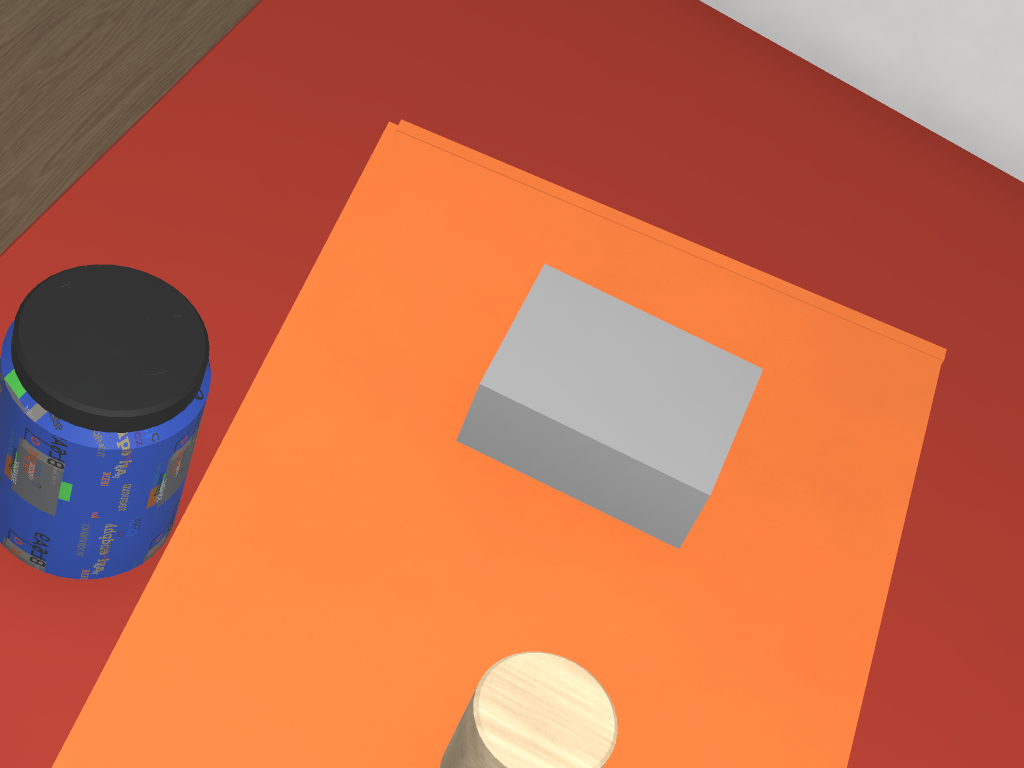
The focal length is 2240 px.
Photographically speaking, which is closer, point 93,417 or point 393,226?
point 393,226

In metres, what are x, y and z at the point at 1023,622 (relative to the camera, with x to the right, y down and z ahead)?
(0.263, 0.123, 1.153)

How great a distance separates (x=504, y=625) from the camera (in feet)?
2.162

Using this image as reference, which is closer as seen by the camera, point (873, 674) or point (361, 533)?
point (361, 533)

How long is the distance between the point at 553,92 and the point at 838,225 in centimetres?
18.3

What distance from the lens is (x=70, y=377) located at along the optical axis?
93.1cm

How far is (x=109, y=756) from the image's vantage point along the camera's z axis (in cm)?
60.0

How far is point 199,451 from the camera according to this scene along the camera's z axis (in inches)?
42.62

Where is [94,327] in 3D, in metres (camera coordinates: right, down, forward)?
(-0.177, -0.024, 0.950)

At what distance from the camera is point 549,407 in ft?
2.217

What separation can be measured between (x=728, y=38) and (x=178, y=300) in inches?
20.54

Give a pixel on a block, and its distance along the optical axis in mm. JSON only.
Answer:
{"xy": [610, 406], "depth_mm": 682}

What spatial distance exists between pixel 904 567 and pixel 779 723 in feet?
1.662

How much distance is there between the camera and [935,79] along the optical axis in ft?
4.425

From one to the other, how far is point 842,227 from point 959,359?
106 millimetres

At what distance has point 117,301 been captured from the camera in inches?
37.87

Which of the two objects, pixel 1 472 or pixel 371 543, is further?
pixel 1 472

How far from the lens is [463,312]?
730 millimetres
